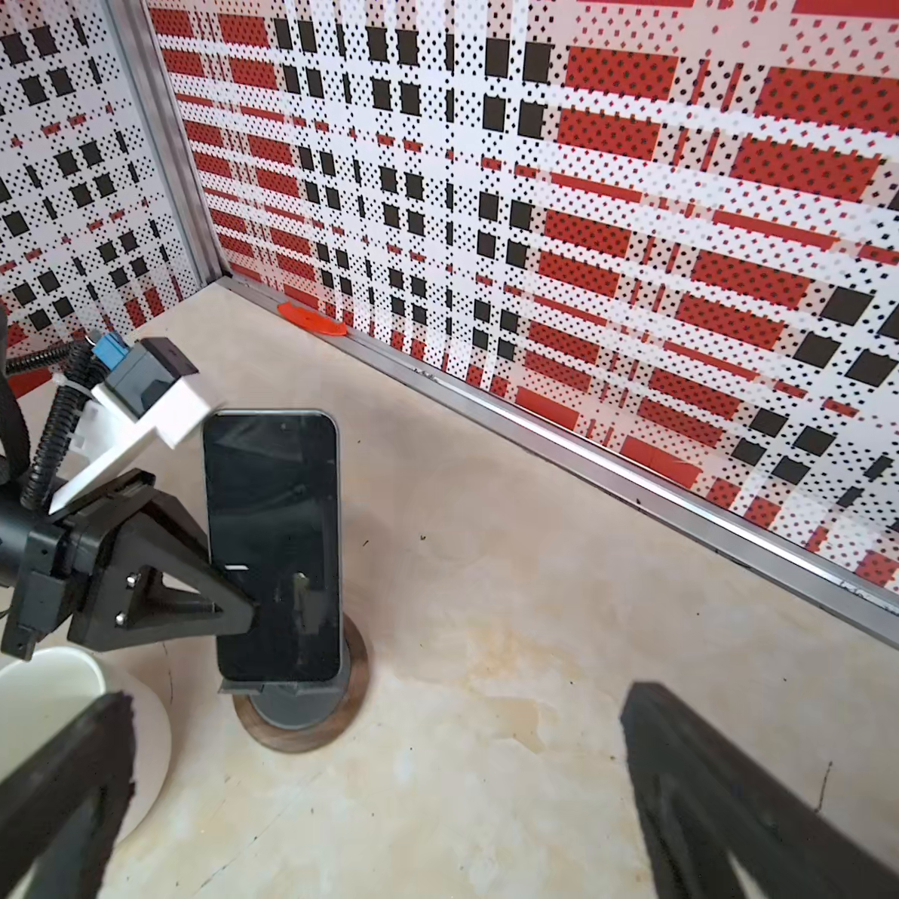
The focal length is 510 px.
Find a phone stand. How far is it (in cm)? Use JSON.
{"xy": [296, 718], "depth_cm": 32.6}
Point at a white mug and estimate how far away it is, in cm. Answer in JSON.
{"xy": [40, 692], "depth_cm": 30.0}
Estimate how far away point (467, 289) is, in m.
0.51
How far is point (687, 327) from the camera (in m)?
0.39
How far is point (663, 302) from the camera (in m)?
0.39
